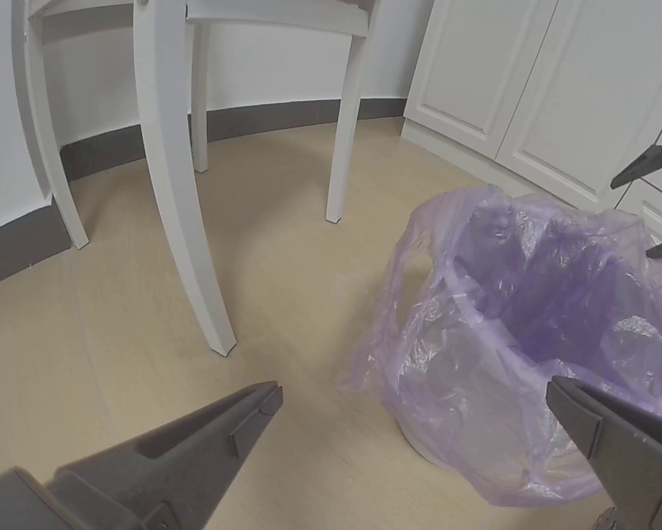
Of point (360, 142) and point (238, 367), the one nearer the lens is point (238, 367).
Between point (501, 175) and point (386, 493), the one that lies farther from the camera is point (501, 175).
Point (513, 18) appears at a camera distance of 533 millimetres.
The range from the camera to point (337, 254) is 529 millimetres.
Point (287, 179) has a depth from the camera of 705 millimetres.
